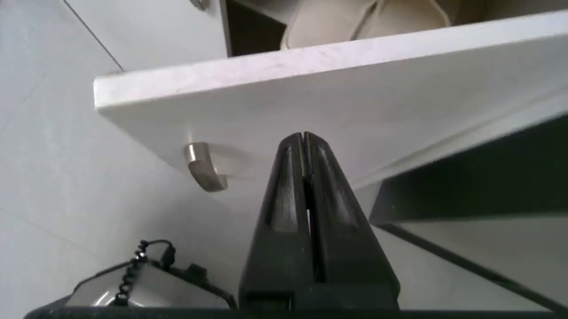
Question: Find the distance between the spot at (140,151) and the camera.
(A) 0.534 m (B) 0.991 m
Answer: (B)

